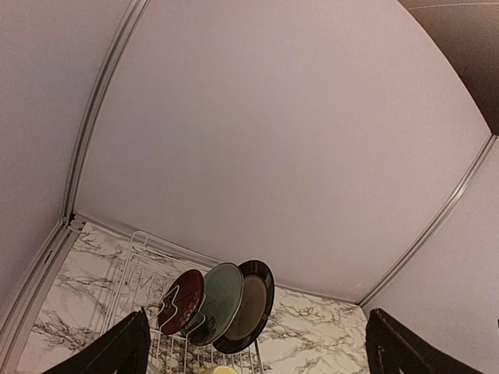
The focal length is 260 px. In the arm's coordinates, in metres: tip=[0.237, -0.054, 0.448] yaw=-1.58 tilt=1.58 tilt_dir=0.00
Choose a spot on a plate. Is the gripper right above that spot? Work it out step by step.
Plate: at (248, 323)
Spot straight below the gripper: below the image
Error right in the image ≈ 0.166 m
Error up in the image ≈ 0.266 m
Image right, in the arm's axes = (cos(yaw), sin(yaw)) = (cos(-1.58), sin(-1.58)) = (-0.009, -1.000)
Image up, in the arm's axes = (-sin(yaw), cos(yaw)) = (1.000, -0.009)
Move = error right · image right + error up · image up = 0.166 · (-0.009, -1.000) + 0.266 · (1.000, -0.009) = (0.265, -0.168) m
Target = tip + move = (0.237, -0.054) + (0.265, -0.168) = (0.502, -0.222) m
Length of the move = √(0.265² + (-0.168)²) = 0.314 m
Lined up (within 0.02 m)? 0.314 ≥ 0.02, so no
